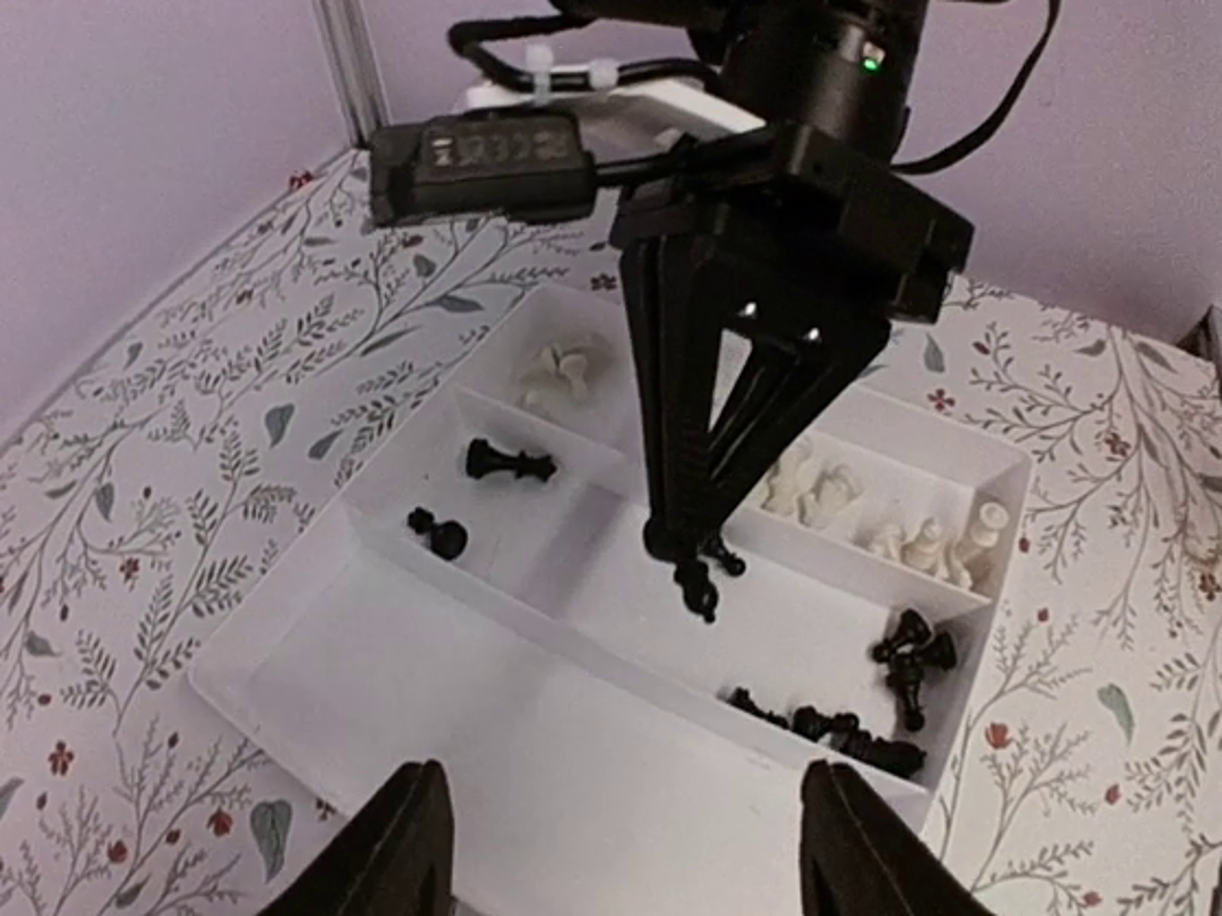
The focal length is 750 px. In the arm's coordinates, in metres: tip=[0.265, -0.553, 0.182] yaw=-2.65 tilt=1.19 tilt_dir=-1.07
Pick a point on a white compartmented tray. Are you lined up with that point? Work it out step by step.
White compartmented tray: pixel (626, 809)
Going straight down, the gripper lands at: (645, 910)
Gap right in the image ≈ -0.007 m
Gap up in the image ≈ 0.038 m
Image right, in the arm's axes = (cos(yaw), sin(yaw)) = (cos(-2.65), sin(-2.65)) = (-0.882, -0.472)
Image up, in the arm's axes = (-sin(yaw), cos(yaw)) = (0.472, -0.882)
Move = gap right * image right + gap up * image up = -0.007 * (-0.882, -0.472) + 0.038 * (0.472, -0.882) = (0.024, -0.030) m
Goal = tip + move = (0.265, -0.553) + (0.024, -0.030) = (0.289, -0.583) m
Length of the move = sqrt(0.024^2 + (-0.030)^2) = 0.038 m
Lined up (within 0.02 m)? 0.038 >= 0.02, so no
